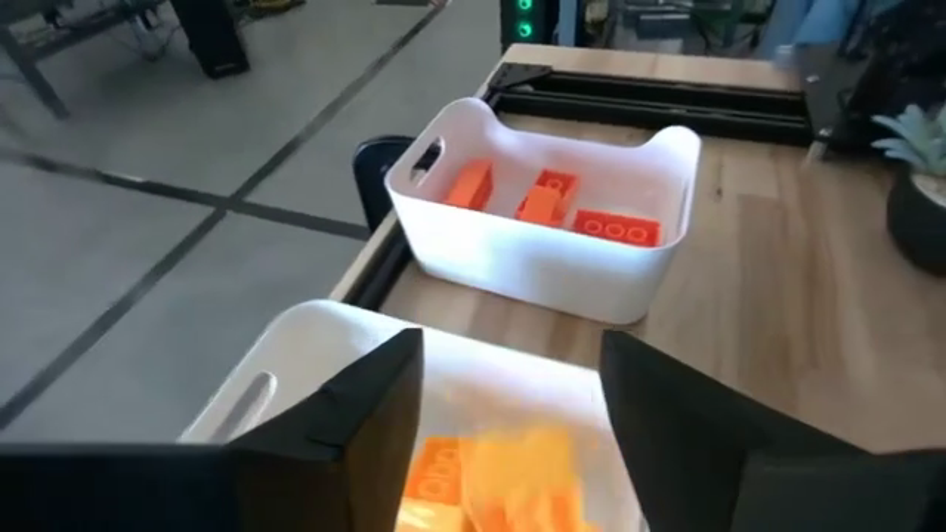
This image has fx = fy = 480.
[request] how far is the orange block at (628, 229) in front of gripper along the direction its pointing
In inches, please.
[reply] 10.2 in
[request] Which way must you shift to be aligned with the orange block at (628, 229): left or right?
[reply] right
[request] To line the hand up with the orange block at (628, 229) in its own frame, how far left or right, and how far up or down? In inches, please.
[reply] right 4.2 in, then down 1.6 in
